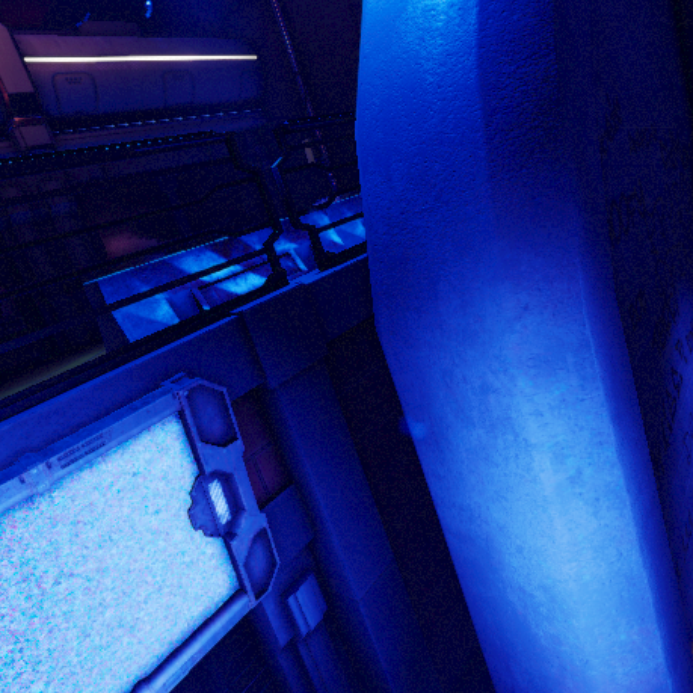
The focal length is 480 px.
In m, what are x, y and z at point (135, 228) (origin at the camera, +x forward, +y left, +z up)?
(9.18, 4.03, 2.28)

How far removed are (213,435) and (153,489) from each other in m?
0.41

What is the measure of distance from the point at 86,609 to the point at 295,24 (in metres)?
9.62

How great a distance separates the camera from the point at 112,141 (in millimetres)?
8012

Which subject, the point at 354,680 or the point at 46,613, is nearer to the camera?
the point at 46,613

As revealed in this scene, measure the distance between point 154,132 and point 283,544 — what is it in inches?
303

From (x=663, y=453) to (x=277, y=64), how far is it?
369 inches

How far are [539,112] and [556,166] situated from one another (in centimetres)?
31

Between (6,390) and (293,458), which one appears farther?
(6,390)

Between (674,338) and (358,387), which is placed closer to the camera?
(358,387)

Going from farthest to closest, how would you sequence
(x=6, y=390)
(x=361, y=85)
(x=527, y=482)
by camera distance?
1. (x=6, y=390)
2. (x=361, y=85)
3. (x=527, y=482)

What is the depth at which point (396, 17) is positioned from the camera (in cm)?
298

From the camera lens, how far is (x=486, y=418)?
2.93 meters

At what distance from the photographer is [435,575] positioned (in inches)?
206

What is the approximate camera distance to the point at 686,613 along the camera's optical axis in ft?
16.1

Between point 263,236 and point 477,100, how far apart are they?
101 inches

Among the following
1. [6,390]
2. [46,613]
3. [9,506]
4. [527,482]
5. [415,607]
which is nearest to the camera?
[9,506]

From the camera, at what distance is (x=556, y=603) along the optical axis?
3.21m

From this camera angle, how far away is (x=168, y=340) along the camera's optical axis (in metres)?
3.17

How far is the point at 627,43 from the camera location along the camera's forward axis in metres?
4.58

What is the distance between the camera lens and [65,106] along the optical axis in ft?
24.2

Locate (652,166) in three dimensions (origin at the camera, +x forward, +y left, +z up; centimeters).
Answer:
(501, -333, 196)

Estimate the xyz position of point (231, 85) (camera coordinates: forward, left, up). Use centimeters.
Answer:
(930, 228, 523)
